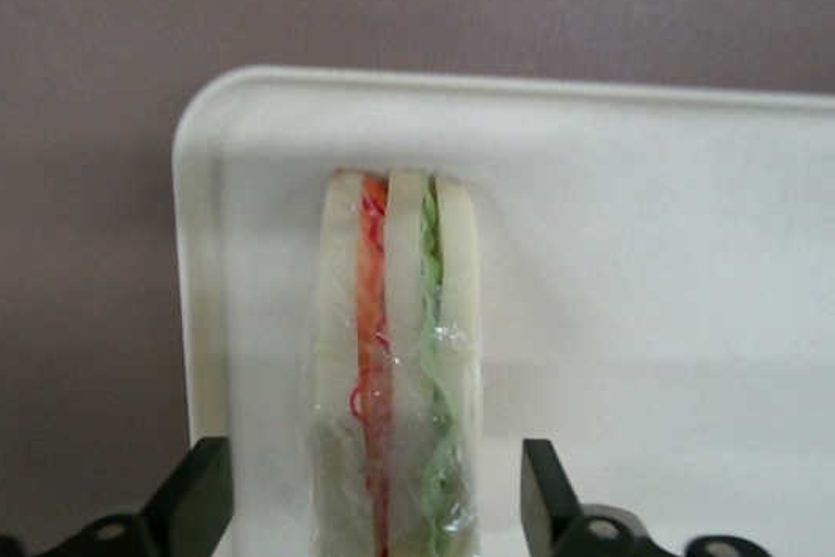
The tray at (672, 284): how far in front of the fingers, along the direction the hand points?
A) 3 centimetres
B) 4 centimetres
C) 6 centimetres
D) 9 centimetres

C)

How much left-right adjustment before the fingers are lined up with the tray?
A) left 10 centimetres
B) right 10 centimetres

B)

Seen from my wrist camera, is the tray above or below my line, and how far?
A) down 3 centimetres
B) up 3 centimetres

B)

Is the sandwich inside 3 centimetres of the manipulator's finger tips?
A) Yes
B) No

A)

